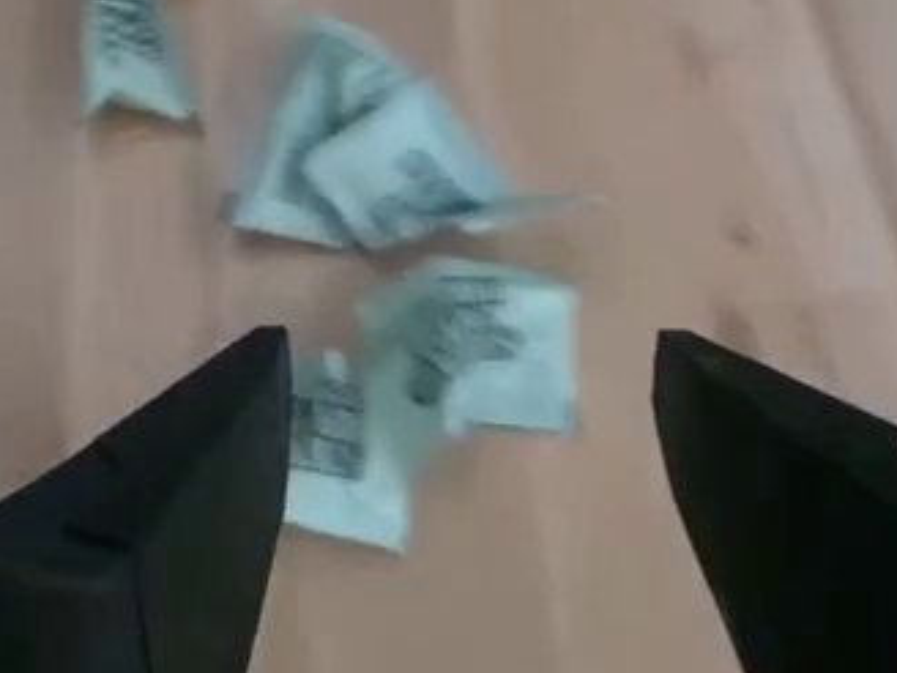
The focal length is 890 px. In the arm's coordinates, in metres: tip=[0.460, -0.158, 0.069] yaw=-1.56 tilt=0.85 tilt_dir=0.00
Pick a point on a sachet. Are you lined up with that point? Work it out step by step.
Sachet: at (469, 346)
Going straight down, the gripper lands at: (447, 484)
Offset right in the image ≈ 0.004 m
Offset up in the image ≈ 0.027 m
Image right, in the arm's axes = (cos(yaw), sin(yaw)) = (cos(-1.56), sin(-1.56)) = (0.011, -1.000)
Image up, in the arm's axes = (-sin(yaw), cos(yaw)) = (1.000, 0.011)
Move = offset right × image right + offset up × image up = 0.004 × (0.011, -1.000) + 0.027 × (1.000, 0.011) = (0.027, -0.004) m
Goal = tip + move = (0.460, -0.158) + (0.027, -0.004) = (0.487, -0.162) m
Length of the move = √(0.027² + (-0.004)²) = 0.027 m
Lined up (within 0.02 m)? 0.027 ≥ 0.02, so no
